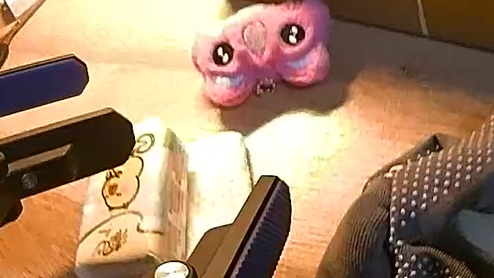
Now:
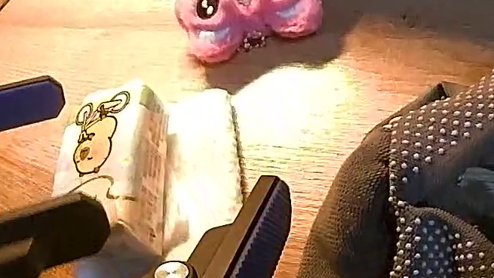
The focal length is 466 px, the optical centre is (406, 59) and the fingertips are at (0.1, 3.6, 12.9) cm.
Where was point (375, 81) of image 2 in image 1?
[377, 129]
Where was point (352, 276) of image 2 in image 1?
out of view
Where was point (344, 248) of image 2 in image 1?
out of view
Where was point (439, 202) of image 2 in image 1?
[432, 242]
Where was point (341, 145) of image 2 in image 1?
[346, 187]
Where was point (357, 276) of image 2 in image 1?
out of view
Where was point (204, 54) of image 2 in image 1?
[220, 99]
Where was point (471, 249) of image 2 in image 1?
out of view
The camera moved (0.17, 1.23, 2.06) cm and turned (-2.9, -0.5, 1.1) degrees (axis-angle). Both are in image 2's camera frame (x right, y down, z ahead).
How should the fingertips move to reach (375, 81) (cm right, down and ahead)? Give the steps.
In image 1: (377, 129)
Lens distortion: small
Corrected for the turn = (377, 129) rotated by (2.9, 0.5, -1.1) degrees = (382, 106)
Shift in y = 106 - 81 = 25 px
Pixels from centre = 106 - 59 = 47 px
Depth = (focal length * move down - pixels from centre * move ahead) / shift = (466 * 1.23 - 47 * 2.06) / 25 = (573.18 - 96.82) / 25 = 476.36 / 25 = 19.1 cm
Right of the camera = (x - centre x) * depth / focal length = (375 - 406) * 19.1 / 466 = -1.3 cm
Down from the camera = (y - centre y) * depth / focal length = (81 - 59) * 19.1 / 466 = 0.9 cm
Offset = (right, down, depth) - fingertips = (-1.3, 0.9, 19.1) - (0.1, 3.6, 12.9) = (-1.4, -2.7, 6.2) cm
Would closing now pinch that exact spot? no
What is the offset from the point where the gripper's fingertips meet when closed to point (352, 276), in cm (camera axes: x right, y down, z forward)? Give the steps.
In image 1: out of view, so can't triangulate
Depth: about 12.2 cm
Right of the camera: about -1.5 cm
Down from the camera: about 6.2 cm
Offset = (right, down, depth) - fingertips = (-1.5, 6.2, 12.2) - (0.1, 3.6, 12.9) = (-1.6, 2.6, -0.7) cm
Would closing now pinch that exact spot? no
